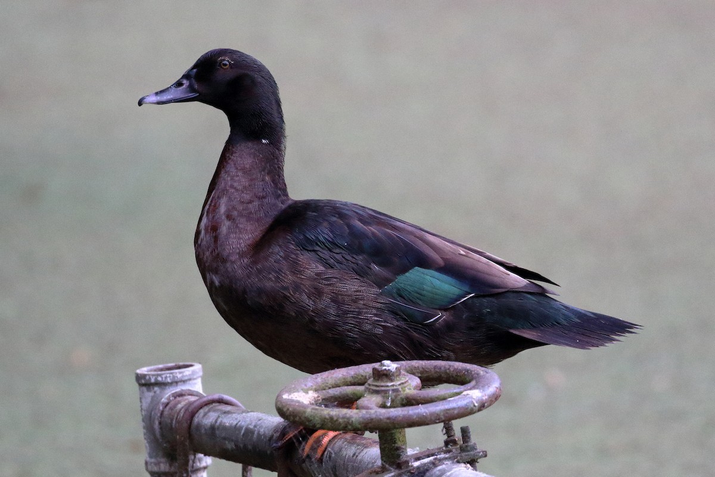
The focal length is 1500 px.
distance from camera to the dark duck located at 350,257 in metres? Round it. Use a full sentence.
The dark duck located at 350,257 is at a depth of 1.5 m.
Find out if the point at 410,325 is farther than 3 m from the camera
No.
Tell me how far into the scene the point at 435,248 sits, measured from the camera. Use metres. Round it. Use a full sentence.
From the lens, the point at 435,248 is about 1.6 m away.
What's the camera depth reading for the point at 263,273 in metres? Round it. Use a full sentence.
In this image, the depth of the point at 263,273 is roughly 1.5 m.
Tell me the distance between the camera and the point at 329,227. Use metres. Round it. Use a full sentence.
The estimated depth of the point at 329,227 from the camera is 1.5 m.
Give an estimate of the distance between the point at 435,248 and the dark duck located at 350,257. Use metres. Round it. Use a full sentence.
A straight line from the point at 435,248 to the dark duck located at 350,257 would be 0.1 m long.
